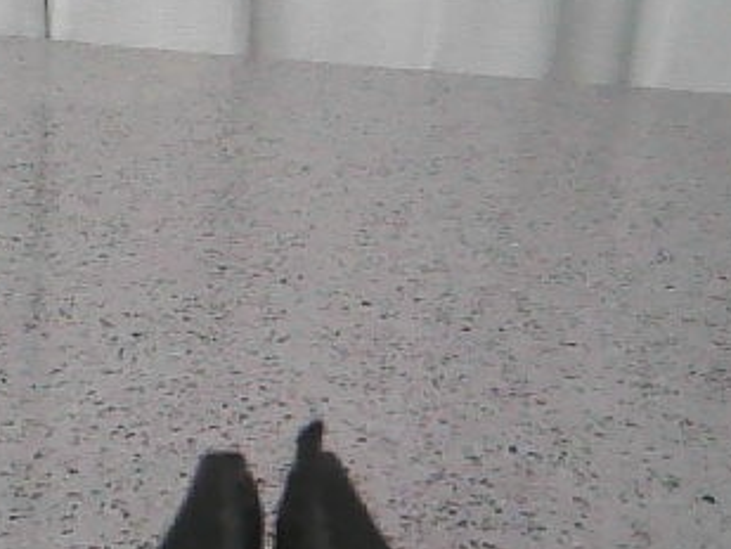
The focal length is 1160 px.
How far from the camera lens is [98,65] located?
1.806ft

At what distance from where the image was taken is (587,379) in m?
0.329

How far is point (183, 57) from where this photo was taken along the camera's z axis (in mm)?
575

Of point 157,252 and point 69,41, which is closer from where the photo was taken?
point 157,252

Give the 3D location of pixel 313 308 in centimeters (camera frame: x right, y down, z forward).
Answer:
(-1.6, 1.0, 34.9)

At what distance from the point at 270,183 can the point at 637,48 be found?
0.854 feet

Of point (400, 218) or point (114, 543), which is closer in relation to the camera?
point (114, 543)

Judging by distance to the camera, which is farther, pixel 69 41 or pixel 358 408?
pixel 69 41

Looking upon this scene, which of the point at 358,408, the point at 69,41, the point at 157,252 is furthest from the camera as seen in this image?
the point at 69,41

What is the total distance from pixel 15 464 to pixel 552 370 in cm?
14.8

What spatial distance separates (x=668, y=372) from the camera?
1.107 ft

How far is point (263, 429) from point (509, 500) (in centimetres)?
6.1

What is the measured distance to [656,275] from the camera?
0.396 meters

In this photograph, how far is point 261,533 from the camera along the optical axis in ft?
0.321

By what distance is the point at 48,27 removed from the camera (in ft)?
1.931

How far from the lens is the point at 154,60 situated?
566 millimetres

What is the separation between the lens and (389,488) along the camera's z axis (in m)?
0.273

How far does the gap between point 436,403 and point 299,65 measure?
1.014 feet

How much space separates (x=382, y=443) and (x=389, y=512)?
2.7 centimetres

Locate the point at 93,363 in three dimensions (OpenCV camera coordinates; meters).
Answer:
(-0.073, 0.024, 0.309)

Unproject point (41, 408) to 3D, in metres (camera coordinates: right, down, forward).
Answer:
(-0.081, 0.033, 0.288)

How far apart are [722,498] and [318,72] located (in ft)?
1.128

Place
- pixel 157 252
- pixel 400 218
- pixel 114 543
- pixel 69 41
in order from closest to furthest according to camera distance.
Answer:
pixel 114 543 → pixel 157 252 → pixel 400 218 → pixel 69 41
